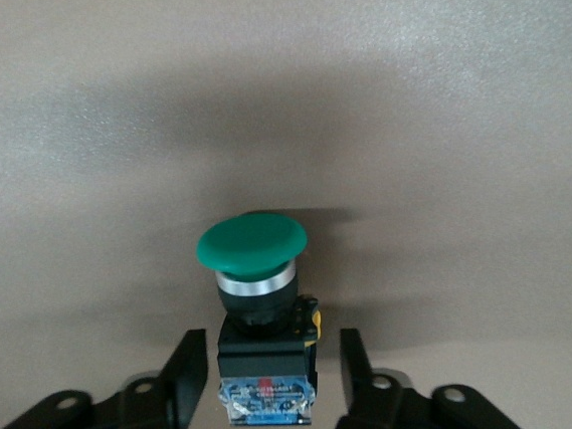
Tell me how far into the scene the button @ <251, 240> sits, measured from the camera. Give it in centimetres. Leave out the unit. 14.2
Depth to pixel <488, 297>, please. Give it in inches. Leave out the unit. 6.3
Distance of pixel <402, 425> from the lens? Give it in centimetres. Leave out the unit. 10.2
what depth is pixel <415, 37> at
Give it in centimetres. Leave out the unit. 13.0
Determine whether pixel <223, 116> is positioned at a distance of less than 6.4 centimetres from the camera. No.
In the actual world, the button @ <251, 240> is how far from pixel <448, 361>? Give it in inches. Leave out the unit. 4.2
